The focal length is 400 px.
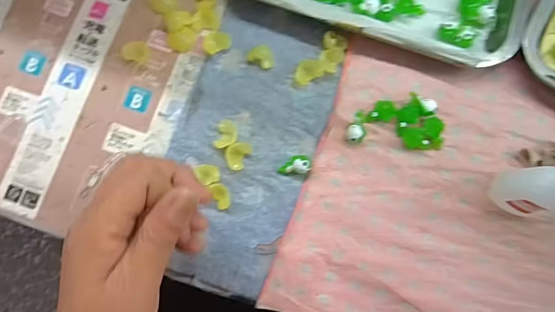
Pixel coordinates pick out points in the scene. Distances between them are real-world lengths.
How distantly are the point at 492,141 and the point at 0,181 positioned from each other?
40.9 cm

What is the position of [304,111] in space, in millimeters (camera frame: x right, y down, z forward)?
(23, -37, 334)

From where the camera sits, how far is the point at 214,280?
31.6 centimetres

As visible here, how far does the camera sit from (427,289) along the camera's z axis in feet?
1.042

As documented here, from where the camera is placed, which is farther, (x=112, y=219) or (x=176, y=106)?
(x=176, y=106)

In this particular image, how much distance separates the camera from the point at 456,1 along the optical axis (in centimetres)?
34.7

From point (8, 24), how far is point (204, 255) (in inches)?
10.38

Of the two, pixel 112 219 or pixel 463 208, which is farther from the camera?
pixel 463 208

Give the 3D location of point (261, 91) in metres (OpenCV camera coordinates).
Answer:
(-0.013, -0.055, 0.337)

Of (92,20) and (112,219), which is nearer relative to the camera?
(112,219)

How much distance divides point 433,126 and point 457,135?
0.091 feet

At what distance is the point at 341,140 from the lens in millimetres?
331

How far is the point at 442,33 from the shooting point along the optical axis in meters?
0.335

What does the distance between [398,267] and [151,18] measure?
11.68 inches

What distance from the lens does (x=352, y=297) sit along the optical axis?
31.9 centimetres

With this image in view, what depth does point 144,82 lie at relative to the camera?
338 mm

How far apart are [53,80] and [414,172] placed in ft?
1.028

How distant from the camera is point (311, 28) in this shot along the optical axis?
0.344 metres

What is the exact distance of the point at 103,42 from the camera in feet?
1.128

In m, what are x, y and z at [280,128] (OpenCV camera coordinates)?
(0.002, -0.023, 0.333)

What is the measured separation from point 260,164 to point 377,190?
0.099 m
